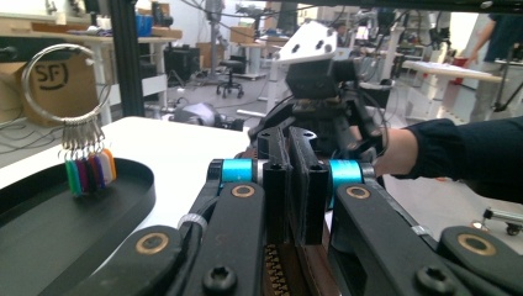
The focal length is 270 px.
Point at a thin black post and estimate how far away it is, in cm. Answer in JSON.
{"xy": [131, 69], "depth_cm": 126.8}
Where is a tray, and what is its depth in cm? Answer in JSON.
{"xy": [62, 231], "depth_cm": 28.9}
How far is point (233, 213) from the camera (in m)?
0.07
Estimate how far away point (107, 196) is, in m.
0.35
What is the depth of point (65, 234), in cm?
28.5
